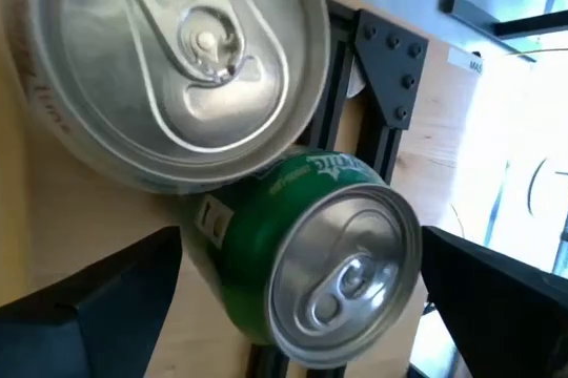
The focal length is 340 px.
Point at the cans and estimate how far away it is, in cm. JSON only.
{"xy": [330, 264], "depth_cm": 9.4}
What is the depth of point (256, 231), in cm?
9.0
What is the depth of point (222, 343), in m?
0.229
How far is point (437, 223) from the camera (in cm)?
30.6
